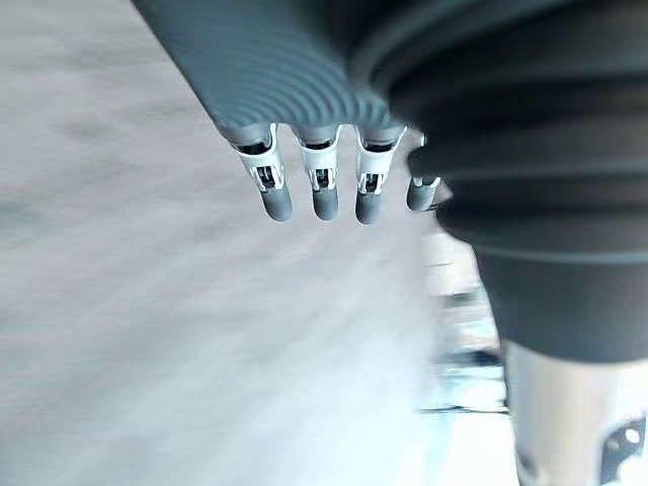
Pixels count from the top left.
Between point (197, 359) and point (317, 259), the one lying at greater depth is point (317, 259).
From the viewpoint of this photo, point (504, 334) is 6.8 centimetres away.
Measured in 3D, the distance from point (317, 259) to point (259, 107) is 68.8 centimetres.
From where the picture was taken, point (516, 389) is about 6.6 centimetres away.
Point (353, 113) is at a depth of 8.3 centimetres.
The Euclidean distance from point (504, 334) to point (197, 359) measures 53.3 centimetres.
